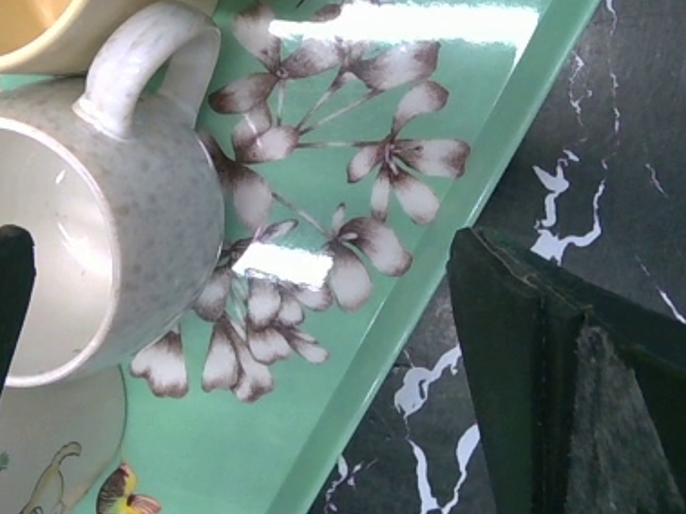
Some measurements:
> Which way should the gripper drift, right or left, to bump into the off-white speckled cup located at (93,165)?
Left
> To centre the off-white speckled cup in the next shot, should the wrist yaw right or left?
Left
